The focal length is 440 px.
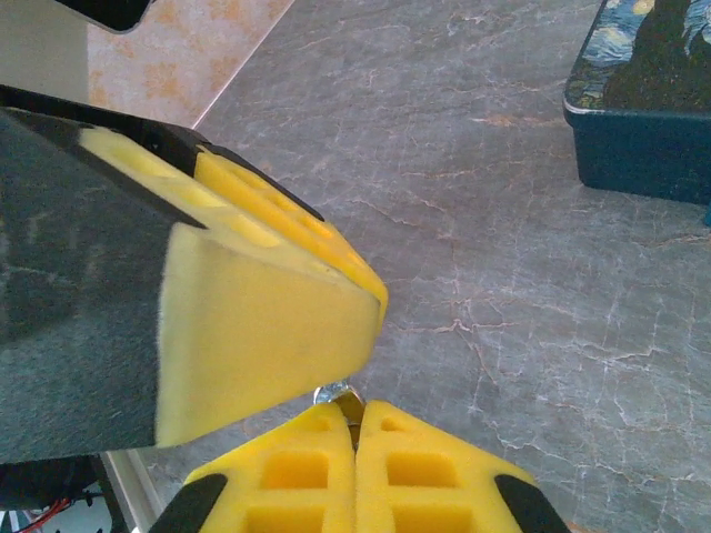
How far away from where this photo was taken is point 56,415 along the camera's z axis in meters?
0.064

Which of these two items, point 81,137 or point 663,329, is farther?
point 663,329

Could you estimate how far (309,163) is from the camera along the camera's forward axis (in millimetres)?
420

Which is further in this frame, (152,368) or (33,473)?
(33,473)

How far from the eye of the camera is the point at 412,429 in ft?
0.258

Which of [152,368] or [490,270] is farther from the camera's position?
[490,270]

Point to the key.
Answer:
(353, 401)

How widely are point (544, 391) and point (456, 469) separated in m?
0.198

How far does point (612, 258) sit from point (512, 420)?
11.0cm

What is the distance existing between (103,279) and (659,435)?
24.7cm

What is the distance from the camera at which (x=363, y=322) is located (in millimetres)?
81

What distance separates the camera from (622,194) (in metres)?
0.263

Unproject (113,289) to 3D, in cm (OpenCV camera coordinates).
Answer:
(-3.5, 0.4, 6.1)

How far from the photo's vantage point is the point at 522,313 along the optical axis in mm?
264

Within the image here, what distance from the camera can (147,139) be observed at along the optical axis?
11.3 cm

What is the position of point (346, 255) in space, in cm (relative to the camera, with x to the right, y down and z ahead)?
(-0.3, -0.2, 10.7)

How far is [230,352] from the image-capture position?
6.6 cm

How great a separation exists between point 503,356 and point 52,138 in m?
0.247
